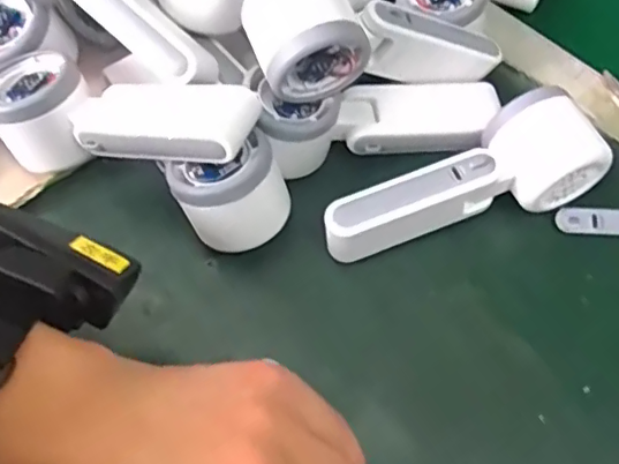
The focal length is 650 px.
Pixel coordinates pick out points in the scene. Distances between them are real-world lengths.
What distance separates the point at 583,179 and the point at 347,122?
14.2 cm

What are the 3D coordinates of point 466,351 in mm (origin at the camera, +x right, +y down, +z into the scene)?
(86, 65, 358)

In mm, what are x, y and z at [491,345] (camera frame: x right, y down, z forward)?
(100, 62, 358)

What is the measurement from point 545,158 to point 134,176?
25.4 centimetres

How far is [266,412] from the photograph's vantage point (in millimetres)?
239

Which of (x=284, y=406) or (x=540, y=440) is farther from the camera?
(x=540, y=440)

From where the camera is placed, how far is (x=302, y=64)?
34.6 cm

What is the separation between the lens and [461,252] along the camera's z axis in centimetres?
38.0

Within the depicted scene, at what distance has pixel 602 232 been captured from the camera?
387 mm

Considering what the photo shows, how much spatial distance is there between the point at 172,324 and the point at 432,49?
22.2 centimetres

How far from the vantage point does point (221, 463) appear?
0.741 feet

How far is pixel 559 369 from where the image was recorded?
35.1 cm

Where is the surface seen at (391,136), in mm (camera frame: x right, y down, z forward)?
(50, -58, 395)

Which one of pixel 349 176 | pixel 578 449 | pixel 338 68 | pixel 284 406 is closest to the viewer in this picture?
pixel 284 406

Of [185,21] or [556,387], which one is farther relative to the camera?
[185,21]

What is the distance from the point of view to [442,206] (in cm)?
36.2

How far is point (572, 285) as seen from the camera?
1.227 feet

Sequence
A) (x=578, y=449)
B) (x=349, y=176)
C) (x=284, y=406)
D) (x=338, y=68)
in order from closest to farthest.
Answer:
(x=284, y=406) → (x=578, y=449) → (x=338, y=68) → (x=349, y=176)

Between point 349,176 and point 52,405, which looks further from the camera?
point 349,176

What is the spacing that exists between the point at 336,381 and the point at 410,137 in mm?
151

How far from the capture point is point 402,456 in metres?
0.34

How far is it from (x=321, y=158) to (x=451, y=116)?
3.37 inches
